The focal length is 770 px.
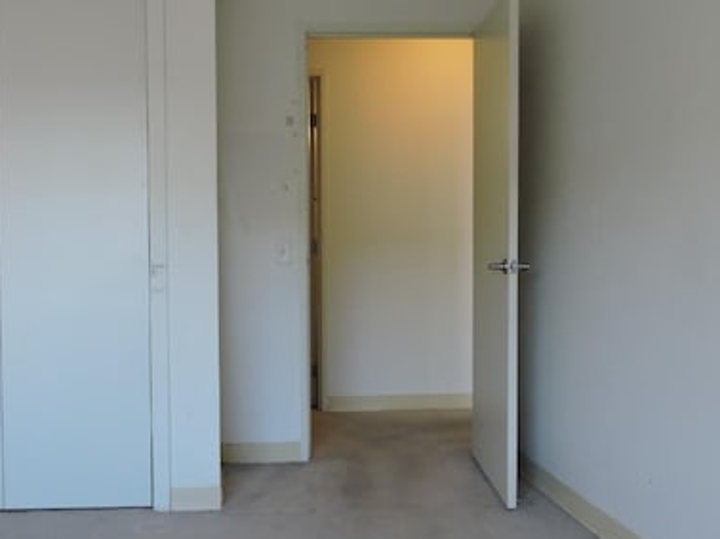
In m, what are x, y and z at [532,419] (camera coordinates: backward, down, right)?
(-3.57, 0.67, 0.76)

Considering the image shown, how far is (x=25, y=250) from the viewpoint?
2969 millimetres

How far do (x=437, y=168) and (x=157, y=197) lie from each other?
233cm

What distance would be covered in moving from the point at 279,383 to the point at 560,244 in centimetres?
149

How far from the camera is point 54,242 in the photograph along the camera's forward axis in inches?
118

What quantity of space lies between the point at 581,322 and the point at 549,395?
45 centimetres

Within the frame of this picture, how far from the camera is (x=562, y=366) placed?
10.7ft

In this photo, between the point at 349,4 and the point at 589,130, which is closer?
the point at 589,130

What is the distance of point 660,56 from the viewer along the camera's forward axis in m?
2.53

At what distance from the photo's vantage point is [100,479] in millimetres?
3050

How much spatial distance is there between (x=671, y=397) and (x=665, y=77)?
980 millimetres

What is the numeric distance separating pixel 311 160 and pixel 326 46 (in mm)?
700

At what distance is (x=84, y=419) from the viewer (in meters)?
3.04

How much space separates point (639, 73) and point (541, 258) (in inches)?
40.0

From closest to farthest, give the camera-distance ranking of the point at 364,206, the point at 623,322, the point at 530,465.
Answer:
the point at 623,322, the point at 530,465, the point at 364,206

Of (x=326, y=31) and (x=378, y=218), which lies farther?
(x=378, y=218)

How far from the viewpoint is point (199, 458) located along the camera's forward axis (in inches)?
121

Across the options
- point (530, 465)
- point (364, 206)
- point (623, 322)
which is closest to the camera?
point (623, 322)

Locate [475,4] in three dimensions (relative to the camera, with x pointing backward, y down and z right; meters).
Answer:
(-3.91, -1.30, 0.56)

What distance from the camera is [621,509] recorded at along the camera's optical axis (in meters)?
2.78

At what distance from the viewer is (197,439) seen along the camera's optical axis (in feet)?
10.1

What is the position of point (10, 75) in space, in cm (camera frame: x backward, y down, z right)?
(-293, -77, -138)

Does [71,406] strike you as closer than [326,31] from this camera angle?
Yes
